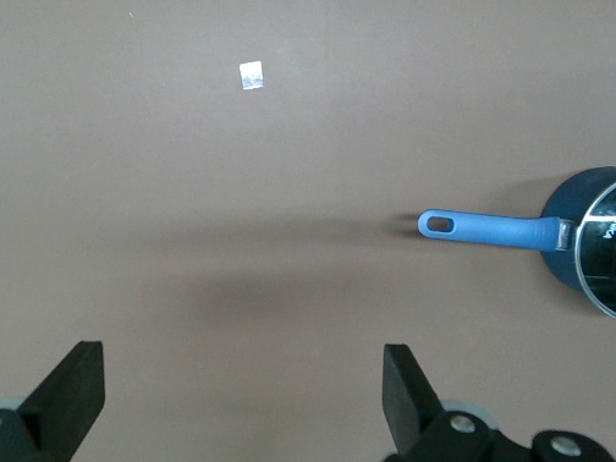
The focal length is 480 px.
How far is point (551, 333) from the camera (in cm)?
58.9
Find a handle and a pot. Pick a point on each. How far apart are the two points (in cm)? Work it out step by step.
Handle: at (493, 230), depth ~ 48.6 cm
Pot: at (615, 267), depth ~ 51.1 cm
Gap across the image ~ 15.2 cm
Depth gap = 51.1 - 48.6 = 2.5 cm
Straight-line distance = sqrt(gap across the image**2 + depth gap**2) = sqrt(15.2**2 + 2.5**2) = 15.4 cm
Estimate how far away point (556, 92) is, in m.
0.559
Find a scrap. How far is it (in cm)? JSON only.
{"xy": [251, 77], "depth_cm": 55.8}
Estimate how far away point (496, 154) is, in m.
0.567
